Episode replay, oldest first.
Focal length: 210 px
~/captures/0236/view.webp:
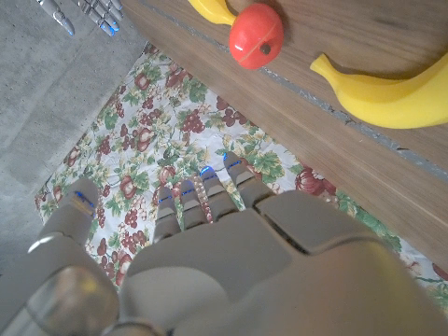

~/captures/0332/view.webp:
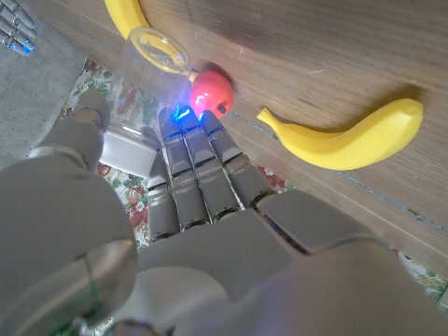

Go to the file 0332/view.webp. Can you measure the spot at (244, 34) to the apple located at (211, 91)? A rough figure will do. 8 cm
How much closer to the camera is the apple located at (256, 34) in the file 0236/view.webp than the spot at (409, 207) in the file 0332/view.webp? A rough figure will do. 8 cm
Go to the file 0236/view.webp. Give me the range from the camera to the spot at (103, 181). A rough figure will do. 74 cm
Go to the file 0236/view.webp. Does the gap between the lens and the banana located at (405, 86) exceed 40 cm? No
